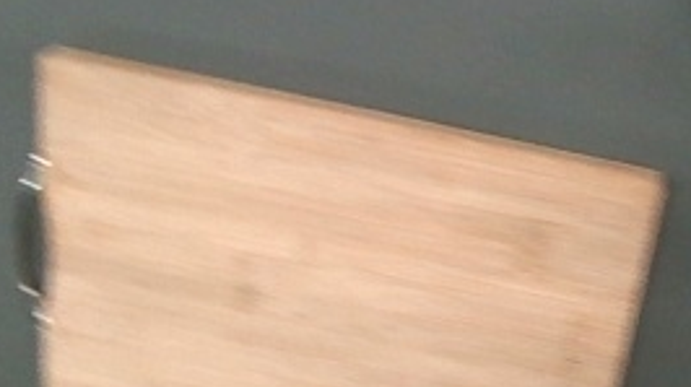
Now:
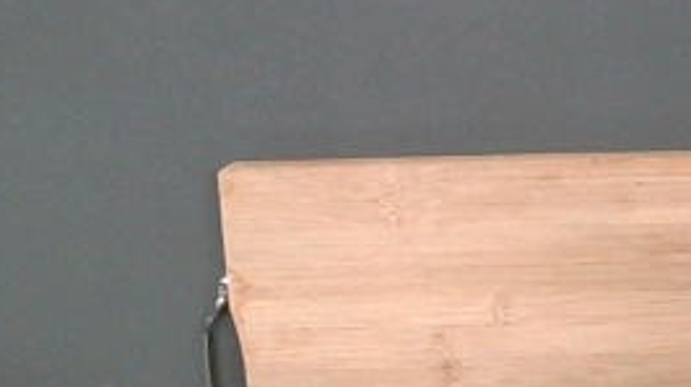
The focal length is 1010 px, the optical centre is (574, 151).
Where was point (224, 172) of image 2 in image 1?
[46, 57]
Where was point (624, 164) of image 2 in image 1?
[447, 142]
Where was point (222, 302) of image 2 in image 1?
[33, 181]
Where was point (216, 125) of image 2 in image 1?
[39, 3]
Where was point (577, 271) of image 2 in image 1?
[384, 232]
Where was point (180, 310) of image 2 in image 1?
out of view
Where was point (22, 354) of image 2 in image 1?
out of view
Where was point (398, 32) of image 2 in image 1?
out of view
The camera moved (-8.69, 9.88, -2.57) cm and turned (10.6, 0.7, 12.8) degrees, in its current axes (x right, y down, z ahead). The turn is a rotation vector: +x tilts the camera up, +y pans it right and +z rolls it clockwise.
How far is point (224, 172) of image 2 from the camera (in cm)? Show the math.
Same point in image 1: (46, 57)
Lens distortion: small
Without the rotation = (46, 57) rotated by (-10.6, -0.7, -12.8) degrees = (38, 366)
Shift in y = 366 − 172 = 194 px
Pixels from centre = 366 − 151 = 215 px
Depth = (focal length × move down − pixels from centre × move ahead) ÷ shift = (1010 × 9.88 − 215 × (-2.57)) ÷ 194 = (9978.8 − (-552.55)) ÷ 194 = 10531.35 ÷ 194 = 54.3 cm
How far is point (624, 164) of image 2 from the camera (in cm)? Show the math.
Same point in image 1: (447, 142)
Lens distortion: small
Without the rotation = (447, 142) rotated by (-10.6, -0.7, -12.8) degrees = (454, 360)
Shift in y = 360 − 164 = 196 px
Pixels from centre = 360 − 151 = 209 px
Depth = (focal length × move down − pixels from centre × move ahead) ÷ shift = (1010 × 9.88 − 209 × (-2.57)) ÷ 196 = (9978.8 − (-537.13)) ÷ 196 = 10515.93 ÷ 196 = 53.7 cm
